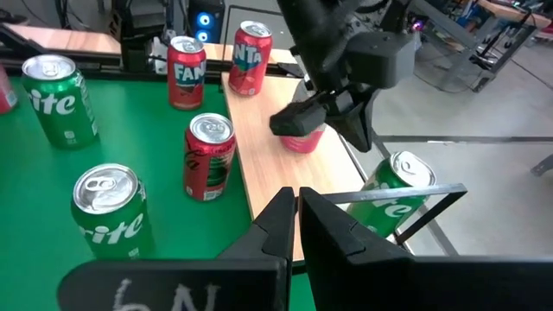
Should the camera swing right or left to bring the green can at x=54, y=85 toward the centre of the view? left
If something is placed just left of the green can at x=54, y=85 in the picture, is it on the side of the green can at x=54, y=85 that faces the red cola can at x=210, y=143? no
